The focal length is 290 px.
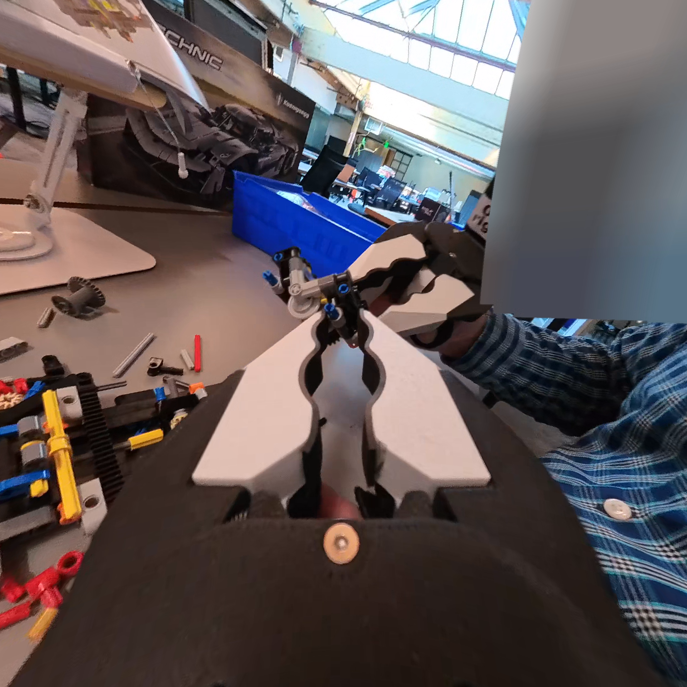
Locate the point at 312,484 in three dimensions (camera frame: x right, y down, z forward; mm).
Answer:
(-21, 94, 192)

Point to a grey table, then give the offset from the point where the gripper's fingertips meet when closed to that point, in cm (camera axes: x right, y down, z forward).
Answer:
(208, 282), offset (-16.9, -6.0, 20.8)

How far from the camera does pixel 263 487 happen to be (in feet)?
0.208

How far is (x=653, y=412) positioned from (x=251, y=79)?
2.369 feet

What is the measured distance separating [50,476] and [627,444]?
0.351 m

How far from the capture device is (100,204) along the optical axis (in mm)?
425

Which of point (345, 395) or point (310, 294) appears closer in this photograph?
point (310, 294)

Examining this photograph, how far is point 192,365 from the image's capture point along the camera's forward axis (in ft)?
0.772

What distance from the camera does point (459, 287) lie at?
0.202m

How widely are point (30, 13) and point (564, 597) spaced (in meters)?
0.386

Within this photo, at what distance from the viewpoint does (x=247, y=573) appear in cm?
4.6

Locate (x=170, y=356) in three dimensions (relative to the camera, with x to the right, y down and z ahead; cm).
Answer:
(-14.4, 1.1, 24.0)

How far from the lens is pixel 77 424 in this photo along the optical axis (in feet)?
0.508

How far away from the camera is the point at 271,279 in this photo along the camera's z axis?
149 millimetres

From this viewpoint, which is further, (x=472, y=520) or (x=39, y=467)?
(x=39, y=467)

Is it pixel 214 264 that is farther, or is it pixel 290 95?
pixel 290 95

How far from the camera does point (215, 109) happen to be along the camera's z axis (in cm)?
51.1

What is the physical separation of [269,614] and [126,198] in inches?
24.60
